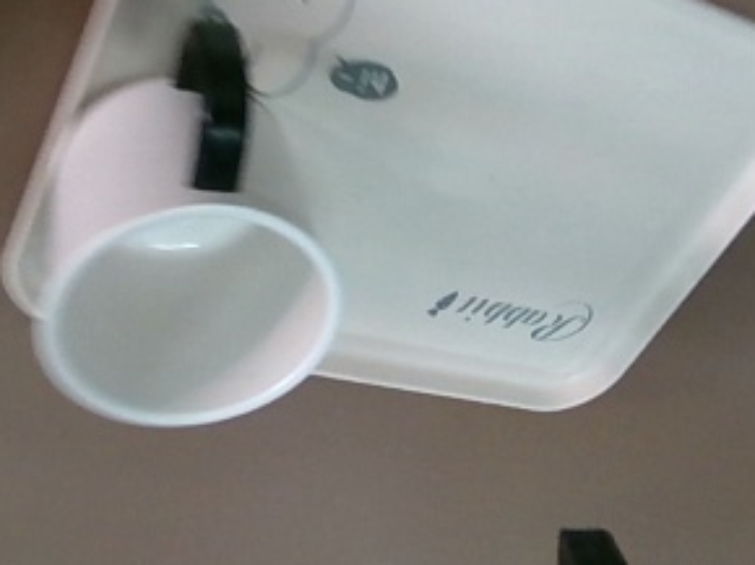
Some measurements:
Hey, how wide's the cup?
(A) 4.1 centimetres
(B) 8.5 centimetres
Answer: (B)
